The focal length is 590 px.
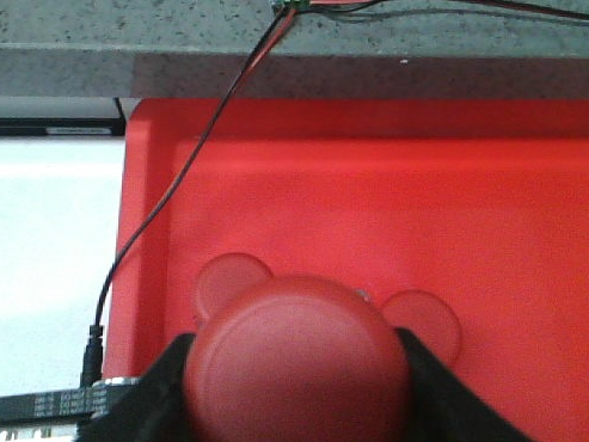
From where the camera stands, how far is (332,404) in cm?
9.0

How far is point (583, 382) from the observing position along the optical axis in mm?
324

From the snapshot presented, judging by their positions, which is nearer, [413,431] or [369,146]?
[413,431]

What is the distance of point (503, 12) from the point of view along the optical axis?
1.022 ft

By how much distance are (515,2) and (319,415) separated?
0.28 meters

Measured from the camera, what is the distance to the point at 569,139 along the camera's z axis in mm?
388

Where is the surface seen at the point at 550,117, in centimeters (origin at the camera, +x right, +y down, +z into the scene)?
(15.7, -6.4, 36.5)

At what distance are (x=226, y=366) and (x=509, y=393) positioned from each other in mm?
269

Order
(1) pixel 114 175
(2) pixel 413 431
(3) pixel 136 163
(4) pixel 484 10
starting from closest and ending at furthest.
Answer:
(2) pixel 413 431, (4) pixel 484 10, (3) pixel 136 163, (1) pixel 114 175

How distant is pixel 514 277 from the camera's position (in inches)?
13.69

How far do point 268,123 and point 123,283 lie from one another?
13.0 centimetres

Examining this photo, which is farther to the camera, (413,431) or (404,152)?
(404,152)

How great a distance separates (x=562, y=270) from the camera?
13.85 inches

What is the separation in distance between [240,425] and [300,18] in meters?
0.25

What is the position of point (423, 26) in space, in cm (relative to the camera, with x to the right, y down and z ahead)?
(6.6, -10.0, 30.4)

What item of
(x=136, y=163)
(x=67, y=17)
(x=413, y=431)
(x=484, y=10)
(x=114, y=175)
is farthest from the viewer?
(x=114, y=175)

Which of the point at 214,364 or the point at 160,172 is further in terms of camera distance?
the point at 160,172

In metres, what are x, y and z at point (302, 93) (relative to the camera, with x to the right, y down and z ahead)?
(0.005, -0.069, 0.319)

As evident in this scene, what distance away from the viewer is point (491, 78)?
1.031ft

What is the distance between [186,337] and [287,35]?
0.22 m

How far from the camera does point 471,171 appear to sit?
37.5 centimetres

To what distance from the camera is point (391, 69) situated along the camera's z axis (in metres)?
0.30

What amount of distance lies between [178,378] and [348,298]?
0.03m
